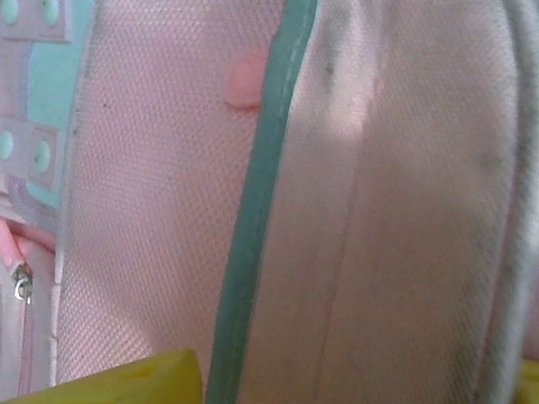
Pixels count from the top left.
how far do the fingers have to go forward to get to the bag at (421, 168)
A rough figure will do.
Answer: ~1 cm
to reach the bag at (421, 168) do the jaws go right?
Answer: Yes
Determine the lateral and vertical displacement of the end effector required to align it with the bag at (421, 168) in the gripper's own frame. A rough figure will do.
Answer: Right: 2 cm and up: 4 cm
